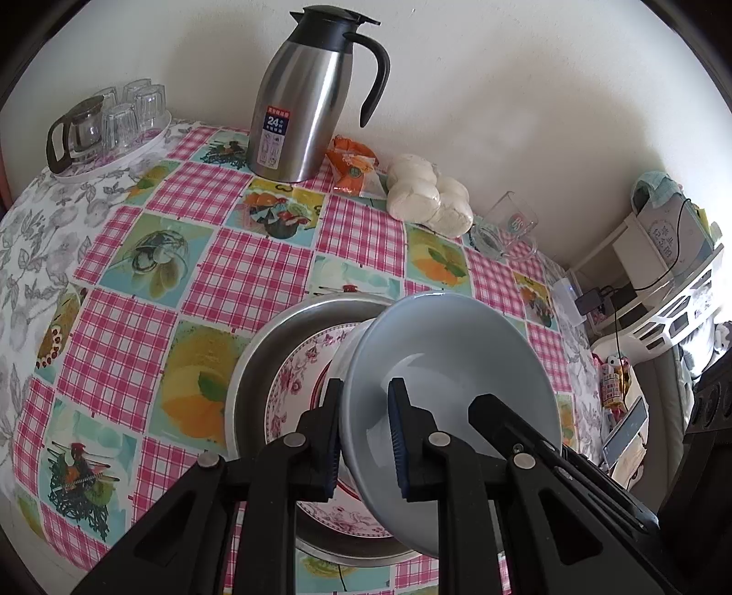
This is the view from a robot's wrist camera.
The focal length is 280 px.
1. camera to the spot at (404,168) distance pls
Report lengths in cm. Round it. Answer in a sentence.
The range from the camera to the spot at (404,168) is 40 cm.
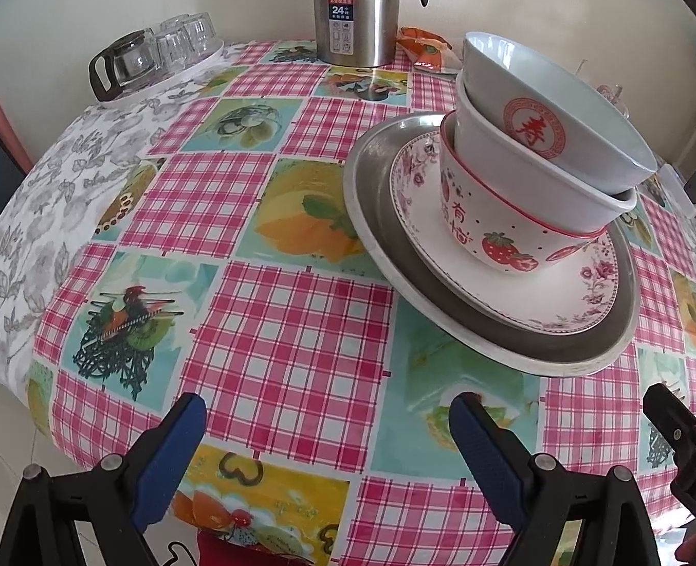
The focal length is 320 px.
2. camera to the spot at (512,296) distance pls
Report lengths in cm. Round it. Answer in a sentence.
The range from the camera to the spot at (512,296) is 18 cm.
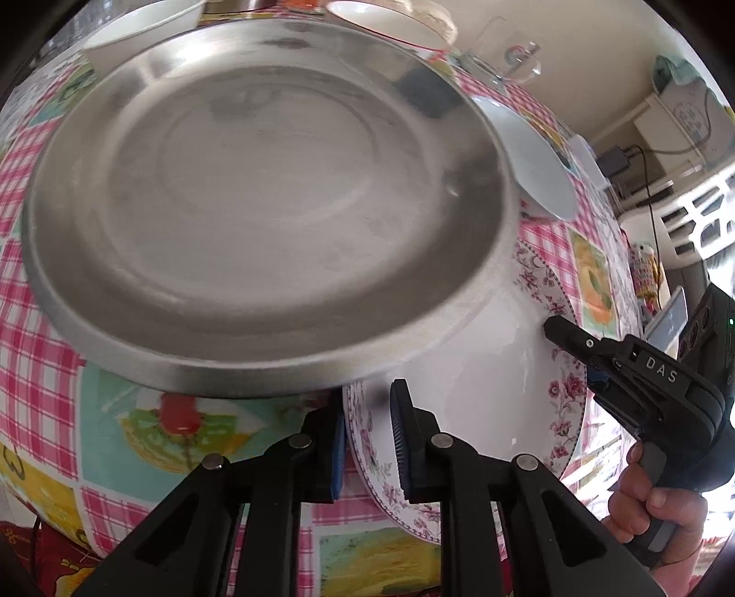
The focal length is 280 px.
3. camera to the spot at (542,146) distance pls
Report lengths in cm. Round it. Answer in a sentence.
The range from the camera to the spot at (542,146) is 18 cm.
